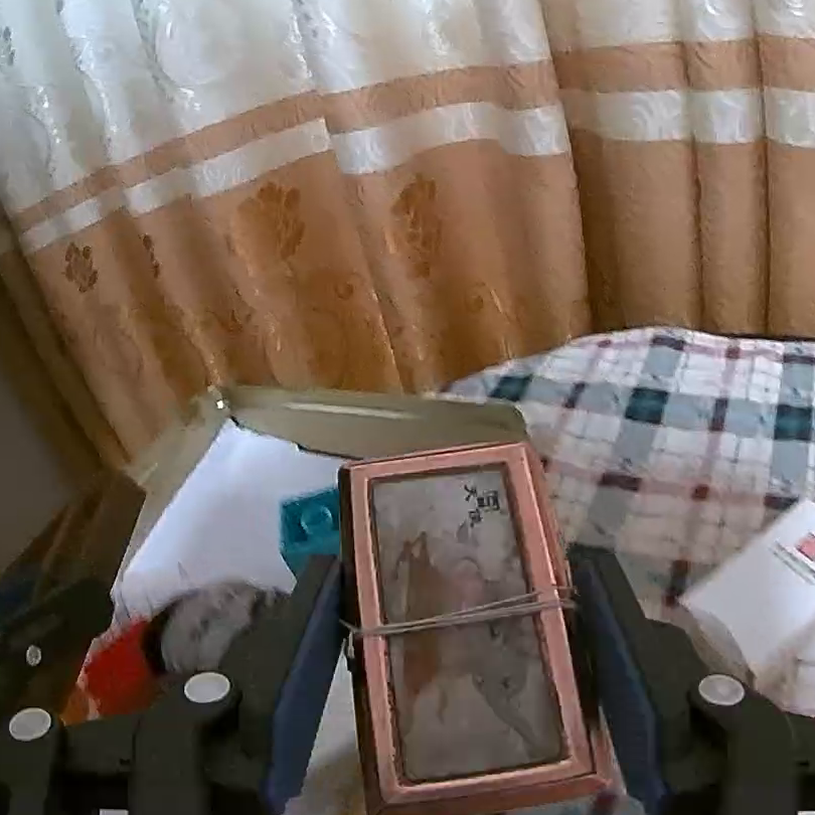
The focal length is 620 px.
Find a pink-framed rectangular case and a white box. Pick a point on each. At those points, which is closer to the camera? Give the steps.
Pink-framed rectangular case: pixel (471, 717), depth ≈ 9.5 cm
White box: pixel (751, 613), depth ≈ 19.5 cm
Compare the depths: 9.5 < 19.5
Closer to the camera: pink-framed rectangular case
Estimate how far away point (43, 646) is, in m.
0.13
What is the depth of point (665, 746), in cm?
6.8
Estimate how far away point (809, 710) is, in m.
0.18
